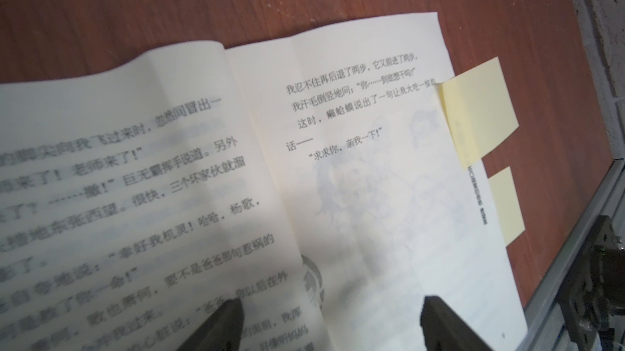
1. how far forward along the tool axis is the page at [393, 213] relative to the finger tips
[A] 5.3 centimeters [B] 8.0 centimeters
A
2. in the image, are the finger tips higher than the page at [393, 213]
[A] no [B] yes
A
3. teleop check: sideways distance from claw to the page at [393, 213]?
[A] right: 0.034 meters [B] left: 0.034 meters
A
